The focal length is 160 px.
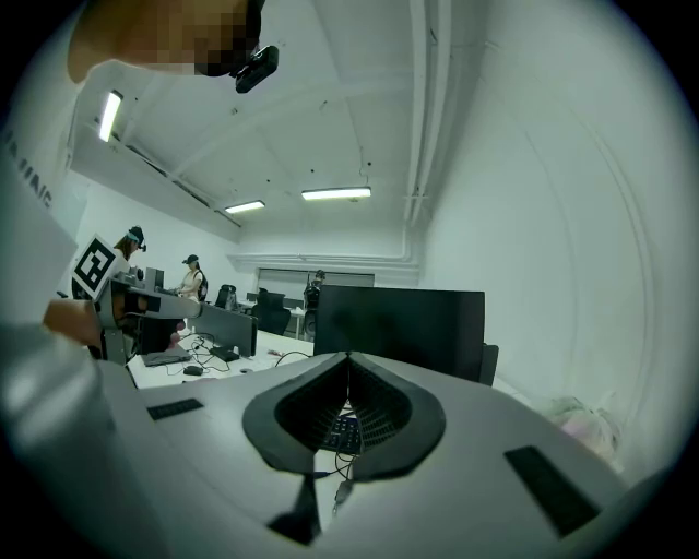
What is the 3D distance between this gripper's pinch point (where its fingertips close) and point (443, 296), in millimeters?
544

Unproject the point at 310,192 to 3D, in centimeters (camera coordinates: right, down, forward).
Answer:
(-66.7, -140.8, 258.3)

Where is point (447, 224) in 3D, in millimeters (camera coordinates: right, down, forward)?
(1284, -683, 1956)

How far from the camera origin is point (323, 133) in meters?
2.003

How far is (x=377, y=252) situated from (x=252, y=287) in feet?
12.710

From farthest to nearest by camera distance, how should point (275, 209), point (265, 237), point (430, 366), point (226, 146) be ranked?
point (265, 237), point (275, 209), point (226, 146), point (430, 366)

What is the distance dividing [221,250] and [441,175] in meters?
5.853

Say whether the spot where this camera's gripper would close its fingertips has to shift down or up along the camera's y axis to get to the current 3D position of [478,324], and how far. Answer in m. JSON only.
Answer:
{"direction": "down", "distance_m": 0.119}

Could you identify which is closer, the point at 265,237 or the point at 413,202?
the point at 413,202

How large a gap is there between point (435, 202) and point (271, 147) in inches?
116.93

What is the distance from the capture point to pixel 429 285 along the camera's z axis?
2.834 metres

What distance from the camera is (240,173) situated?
2802mm

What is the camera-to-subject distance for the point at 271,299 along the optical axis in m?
1.634

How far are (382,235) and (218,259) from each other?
15.769ft

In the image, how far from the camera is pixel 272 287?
468.2 cm

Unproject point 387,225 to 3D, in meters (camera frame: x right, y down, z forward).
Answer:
(0.869, -1.188, 3.746)

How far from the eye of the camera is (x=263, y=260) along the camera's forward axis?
437.7 cm

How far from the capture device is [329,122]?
1822 mm

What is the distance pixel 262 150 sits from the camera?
228.1 cm

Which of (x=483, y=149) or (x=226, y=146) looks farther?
(x=226, y=146)

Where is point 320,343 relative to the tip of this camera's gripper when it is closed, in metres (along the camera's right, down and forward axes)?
(-0.106, 0.205, 0.492)

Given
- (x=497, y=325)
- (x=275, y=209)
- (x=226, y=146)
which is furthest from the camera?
(x=275, y=209)

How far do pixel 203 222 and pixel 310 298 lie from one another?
13.469ft

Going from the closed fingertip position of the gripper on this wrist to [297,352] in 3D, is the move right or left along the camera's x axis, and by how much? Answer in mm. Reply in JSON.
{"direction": "left", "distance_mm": 358}

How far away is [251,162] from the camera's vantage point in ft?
8.318

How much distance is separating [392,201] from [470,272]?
2570mm

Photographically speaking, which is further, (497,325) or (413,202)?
(413,202)
